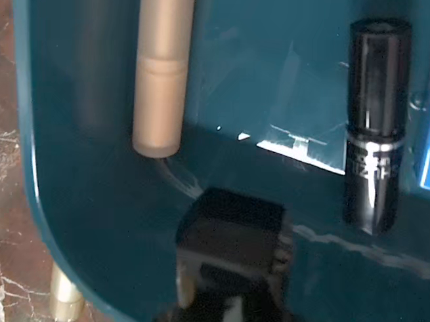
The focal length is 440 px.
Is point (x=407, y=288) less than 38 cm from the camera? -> yes
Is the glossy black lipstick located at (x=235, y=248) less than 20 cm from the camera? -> yes
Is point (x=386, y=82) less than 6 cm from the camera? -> no
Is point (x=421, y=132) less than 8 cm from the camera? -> no
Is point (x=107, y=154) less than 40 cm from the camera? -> yes
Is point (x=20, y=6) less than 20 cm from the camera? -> yes
